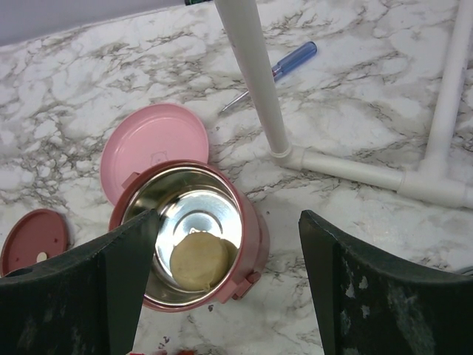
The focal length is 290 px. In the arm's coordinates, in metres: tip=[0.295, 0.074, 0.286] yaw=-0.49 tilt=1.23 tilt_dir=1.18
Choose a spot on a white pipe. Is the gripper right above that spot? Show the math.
White pipe: pixel (239, 14)
Going straight down, the gripper lands at: (288, 258)
Gap right in the image ≈ 0.010 m, after correcting for the viewing angle (in raw pixels, the point is left of the landing spot)
Gap up in the image ≈ 0.128 m
Image right, in the arm's axes = (cos(yaw), sin(yaw)) = (cos(-0.49), sin(-0.49)) = (0.882, -0.471)
Image up, in the arm's axes = (-sin(yaw), cos(yaw)) = (0.471, 0.882)
Move = gap right * image right + gap up * image up = 0.010 * (0.882, -0.471) + 0.128 * (0.471, 0.882) = (0.069, 0.108) m
Goal = tip + move = (0.295, 0.074) + (0.069, 0.108) = (0.364, 0.182) m
Length of the move = sqrt(0.069^2 + 0.108^2) = 0.128 m
Lined up (within 0.02 m)? 0.128 >= 0.02, so no
